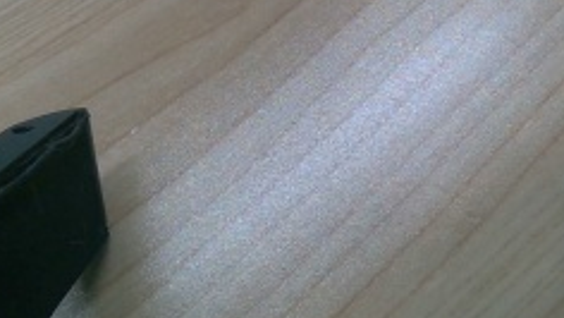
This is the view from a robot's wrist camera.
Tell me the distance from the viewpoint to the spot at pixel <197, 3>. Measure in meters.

0.12

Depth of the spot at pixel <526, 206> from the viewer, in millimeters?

95

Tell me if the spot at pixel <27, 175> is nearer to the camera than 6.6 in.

yep

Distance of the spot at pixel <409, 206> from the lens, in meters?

0.10

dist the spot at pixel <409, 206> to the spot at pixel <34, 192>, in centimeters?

6

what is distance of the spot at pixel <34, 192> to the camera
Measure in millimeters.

71

